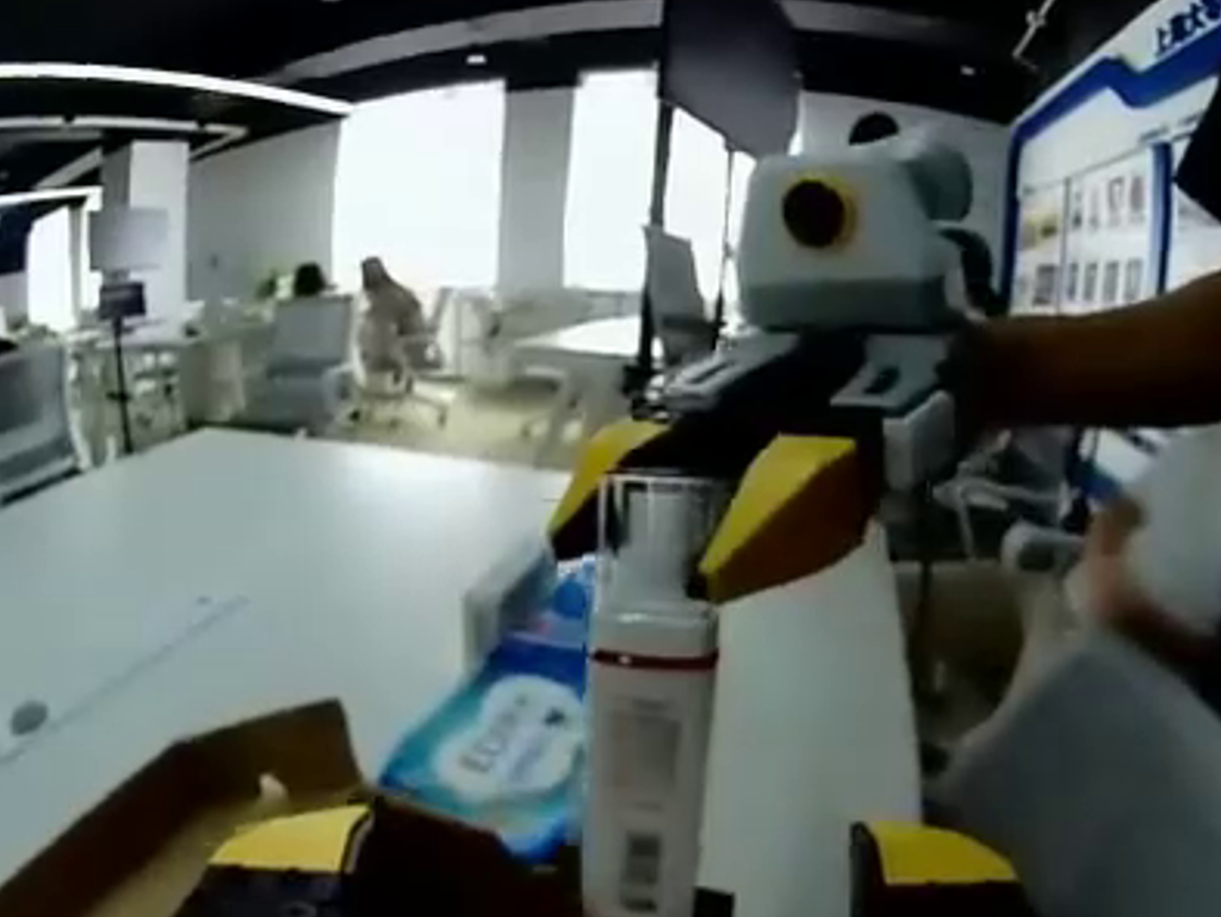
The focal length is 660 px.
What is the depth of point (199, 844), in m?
0.27
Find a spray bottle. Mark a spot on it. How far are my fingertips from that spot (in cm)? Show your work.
Where the fingertips would meet: at (604, 772), depth ≈ 12.4 cm
Spray bottle: at (655, 636), depth ≈ 13.3 cm
Ahead = object depth − fingertip depth = 13.3 − 12.4 = 0.9 cm
Right of the fingertips ≈ 1.0 cm
Down from the fingertips ≈ -2.7 cm
Total distance = √(ahead² + right² + down²) = √(0.9² + 1.0² + (-2.7)²) = 3.0 cm
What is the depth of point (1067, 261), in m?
2.45
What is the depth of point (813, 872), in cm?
30.8
